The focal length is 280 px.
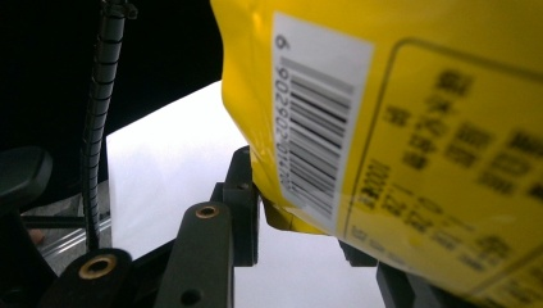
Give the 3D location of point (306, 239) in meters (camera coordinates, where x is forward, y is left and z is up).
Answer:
(0.222, -0.028, -0.068)

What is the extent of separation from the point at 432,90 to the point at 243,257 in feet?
0.225

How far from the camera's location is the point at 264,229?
238 millimetres

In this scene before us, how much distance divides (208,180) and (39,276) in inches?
7.95

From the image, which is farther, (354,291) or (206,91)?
(206,91)

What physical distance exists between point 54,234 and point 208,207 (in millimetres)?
1511

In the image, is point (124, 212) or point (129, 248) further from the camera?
point (124, 212)

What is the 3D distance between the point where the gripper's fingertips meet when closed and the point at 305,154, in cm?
5.3

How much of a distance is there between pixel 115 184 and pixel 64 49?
1.887 ft

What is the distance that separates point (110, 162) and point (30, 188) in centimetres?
13.4

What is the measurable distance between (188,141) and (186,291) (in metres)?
0.314

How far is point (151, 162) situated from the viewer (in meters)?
0.342

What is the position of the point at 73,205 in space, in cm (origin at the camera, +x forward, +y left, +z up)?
(129.2, 92.3, -24.4)

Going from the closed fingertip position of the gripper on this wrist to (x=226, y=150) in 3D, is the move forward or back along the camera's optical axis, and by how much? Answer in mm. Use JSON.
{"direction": "forward", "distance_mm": 206}

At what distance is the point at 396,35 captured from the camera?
1.46 inches

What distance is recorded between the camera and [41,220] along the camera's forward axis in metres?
1.160

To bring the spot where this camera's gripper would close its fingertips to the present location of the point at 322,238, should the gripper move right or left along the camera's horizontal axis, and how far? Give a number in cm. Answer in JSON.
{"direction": "right", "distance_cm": 3.1}

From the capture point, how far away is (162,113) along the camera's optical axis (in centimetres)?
41.8

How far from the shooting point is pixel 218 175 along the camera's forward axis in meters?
0.295

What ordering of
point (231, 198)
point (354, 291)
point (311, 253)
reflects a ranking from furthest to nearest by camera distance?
point (311, 253) > point (354, 291) > point (231, 198)

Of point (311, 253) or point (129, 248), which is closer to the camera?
point (311, 253)

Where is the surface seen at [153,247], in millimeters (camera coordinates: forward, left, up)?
(254, 108, -85)

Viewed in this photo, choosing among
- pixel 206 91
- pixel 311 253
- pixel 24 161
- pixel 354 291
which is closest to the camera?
pixel 354 291

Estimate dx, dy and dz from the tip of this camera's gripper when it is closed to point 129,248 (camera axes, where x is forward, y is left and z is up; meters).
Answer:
(0.148, 0.141, -0.082)

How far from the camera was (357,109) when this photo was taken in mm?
45

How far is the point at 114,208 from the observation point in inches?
11.92

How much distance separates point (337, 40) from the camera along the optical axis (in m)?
0.042
